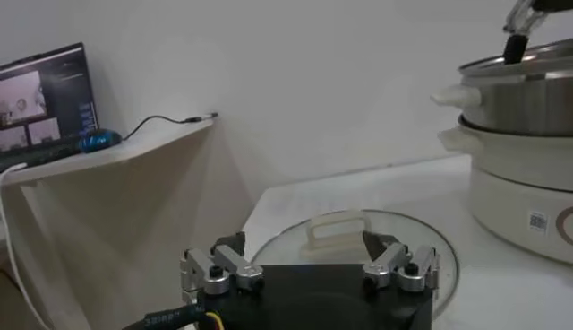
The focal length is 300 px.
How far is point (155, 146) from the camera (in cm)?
51.8
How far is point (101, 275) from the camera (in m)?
1.00
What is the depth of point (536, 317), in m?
0.27
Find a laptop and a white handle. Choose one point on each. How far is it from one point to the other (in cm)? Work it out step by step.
Laptop: pixel (48, 116), depth ≈ 78.2 cm
White handle: pixel (460, 96), depth ≈ 35.3 cm
Difference across the image ≈ 85.2 cm
Depth difference = 78.2 - 35.3 = 42.9 cm
Total distance = √(difference across the image² + depth difference²) = √(85.2² + 42.9²) = 95.4 cm
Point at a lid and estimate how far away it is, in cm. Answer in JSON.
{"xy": [323, 240], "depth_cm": 41.7}
